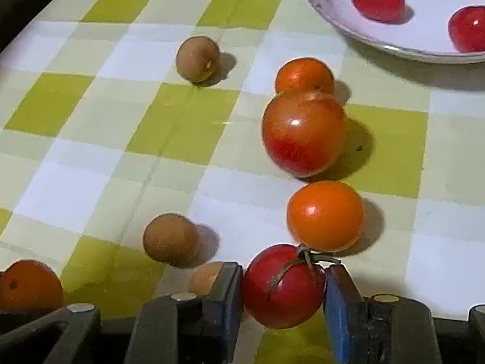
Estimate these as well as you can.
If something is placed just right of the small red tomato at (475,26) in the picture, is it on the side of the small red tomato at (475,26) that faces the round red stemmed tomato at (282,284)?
No
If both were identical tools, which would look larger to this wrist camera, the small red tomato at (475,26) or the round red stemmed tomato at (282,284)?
The round red stemmed tomato
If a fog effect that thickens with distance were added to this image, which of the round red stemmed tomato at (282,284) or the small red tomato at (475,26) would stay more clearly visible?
The round red stemmed tomato
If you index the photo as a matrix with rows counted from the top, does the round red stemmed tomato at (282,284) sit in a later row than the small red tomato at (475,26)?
Yes
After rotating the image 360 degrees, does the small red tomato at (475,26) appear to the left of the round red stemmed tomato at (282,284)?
No
